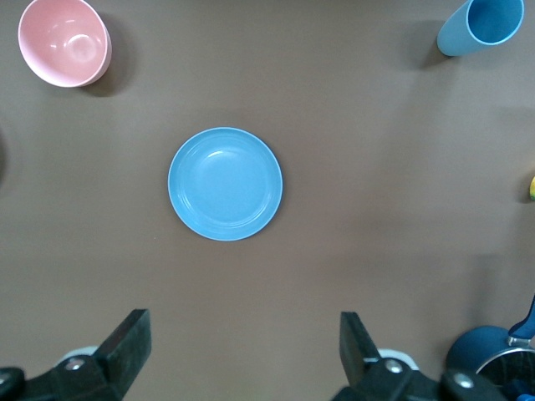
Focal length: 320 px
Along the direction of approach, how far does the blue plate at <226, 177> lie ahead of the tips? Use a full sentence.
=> Ignoring sideways offset, the blue plate at <226, 177> is ahead of the fingertips along the tool axis by 423 millimetres.
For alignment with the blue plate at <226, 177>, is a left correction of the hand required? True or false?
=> True.
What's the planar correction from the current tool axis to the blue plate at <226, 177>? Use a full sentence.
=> To center the blue plate at <226, 177> on the tool axis, the gripper moves 63 millimetres left and 55 millimetres up.
